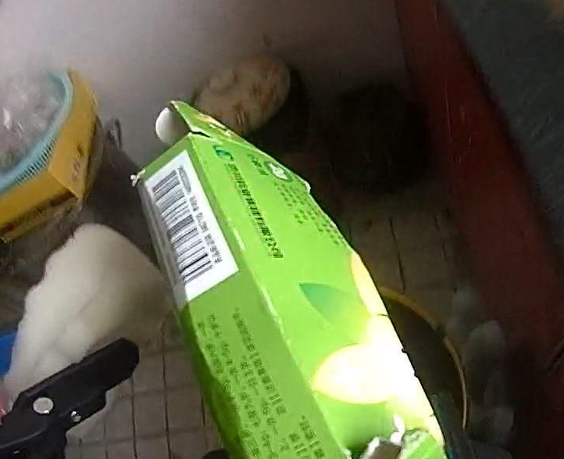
What distance is pixel [133, 433] from the camera at, in millimeters? Digits only.
1011
What distance is pixel [260, 253] from the camera at, in millimeters? Digits only.
100
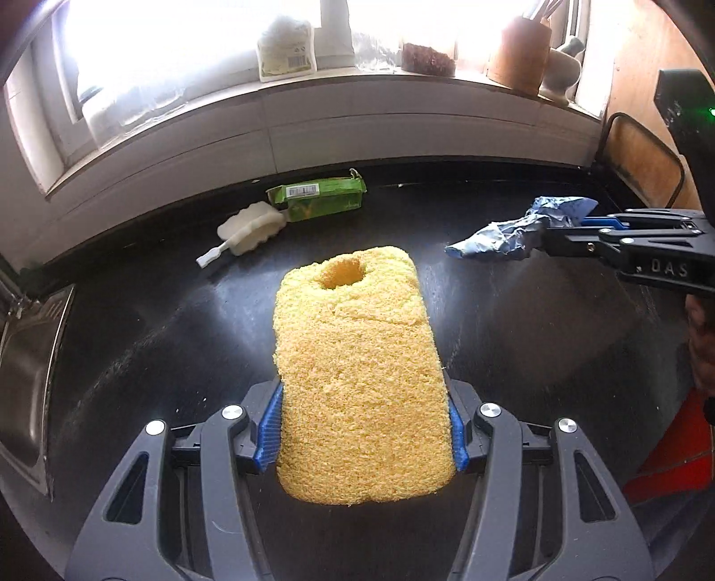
What distance is pixel [237, 420] from the camera at, in millimeters? Digits only.
70
What distance is pixel [216, 271] from the camera at, in millimeters? Digits only.
304
